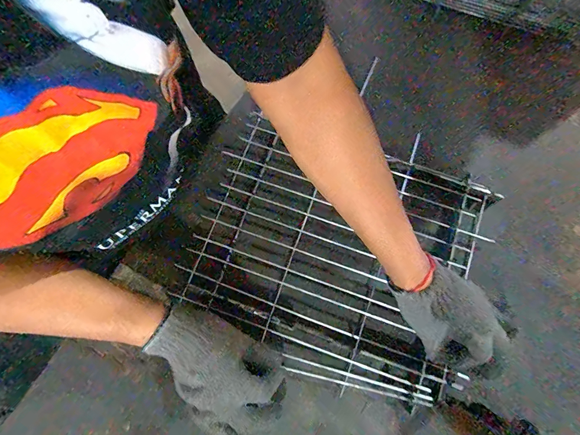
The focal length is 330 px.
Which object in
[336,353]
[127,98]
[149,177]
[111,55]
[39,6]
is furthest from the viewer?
[336,353]

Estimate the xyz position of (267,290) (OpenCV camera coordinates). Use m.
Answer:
(-0.030, 0.096, 0.434)

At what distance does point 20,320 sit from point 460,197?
523 millimetres

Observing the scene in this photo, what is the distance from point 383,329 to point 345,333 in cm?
4.8

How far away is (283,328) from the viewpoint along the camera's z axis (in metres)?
0.423

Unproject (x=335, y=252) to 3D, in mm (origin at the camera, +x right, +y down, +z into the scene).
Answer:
(62, 47, 446)

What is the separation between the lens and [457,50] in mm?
604

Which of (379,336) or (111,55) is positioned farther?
(379,336)

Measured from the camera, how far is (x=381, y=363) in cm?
40.9

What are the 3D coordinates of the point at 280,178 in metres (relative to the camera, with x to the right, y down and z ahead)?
(-0.013, -0.056, 0.481)

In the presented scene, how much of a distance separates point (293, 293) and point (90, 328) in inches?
9.09

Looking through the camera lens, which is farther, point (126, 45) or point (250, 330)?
point (250, 330)

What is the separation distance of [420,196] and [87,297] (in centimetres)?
43.0

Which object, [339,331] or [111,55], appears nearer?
[111,55]

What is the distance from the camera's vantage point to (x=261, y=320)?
1.390 feet

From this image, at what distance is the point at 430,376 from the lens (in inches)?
15.73

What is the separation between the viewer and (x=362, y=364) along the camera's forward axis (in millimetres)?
410

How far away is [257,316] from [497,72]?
58.1cm

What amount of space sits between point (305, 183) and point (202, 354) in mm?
256

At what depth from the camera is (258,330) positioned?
0.421m

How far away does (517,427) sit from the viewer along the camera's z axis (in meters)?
0.376

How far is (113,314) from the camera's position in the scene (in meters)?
0.336

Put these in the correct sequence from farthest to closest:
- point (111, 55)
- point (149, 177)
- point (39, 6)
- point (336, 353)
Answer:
point (336, 353)
point (149, 177)
point (111, 55)
point (39, 6)
